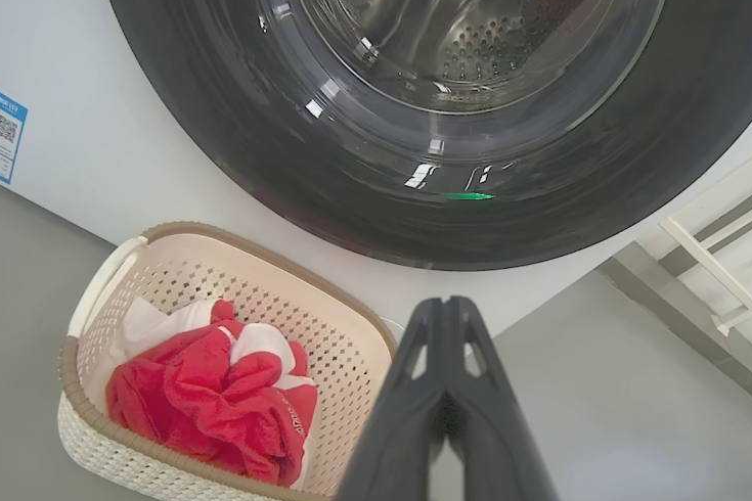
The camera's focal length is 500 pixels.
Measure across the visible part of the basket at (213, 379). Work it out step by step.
True span ≈ 23.4 cm
Edges: (163, 500), (268, 252)
Span in the image = √((268 − 163)² + (500 − 252)²) = 269 px
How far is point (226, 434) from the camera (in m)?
0.357
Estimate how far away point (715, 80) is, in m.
0.348
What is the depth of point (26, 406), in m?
0.406
